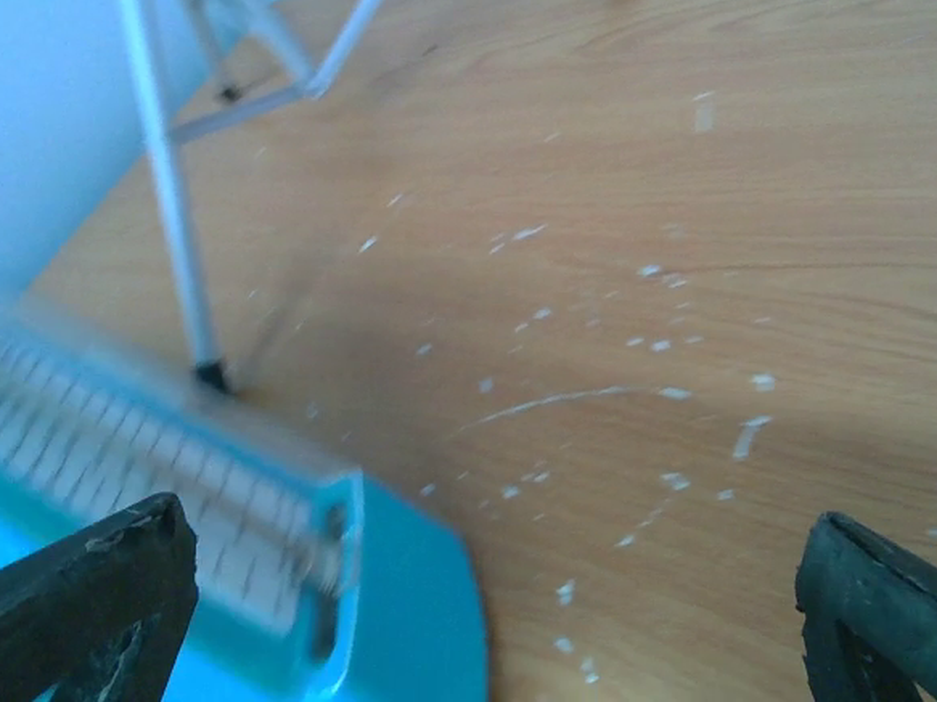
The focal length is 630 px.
If someone viewed this photo upside down, would the tripod legs at pixel x=171, y=172 look lower than the metronome at pixel x=380, y=622 to them?
(a) yes (b) no
Answer: a
Tap the metronome at pixel x=380, y=622 on its side farthest from the tripod legs at pixel x=171, y=172. Does it scoot right or left as the camera sees it?
(a) right (b) left
Answer: b
Someone meant to say 'the right one' of the tripod legs at pixel x=171, y=172 and the metronome at pixel x=380, y=622, as the camera sees them, but said 'the left one' by mistake. Which did they intend, the metronome at pixel x=380, y=622 or the tripod legs at pixel x=171, y=172?
(a) the tripod legs (b) the metronome
Answer: b
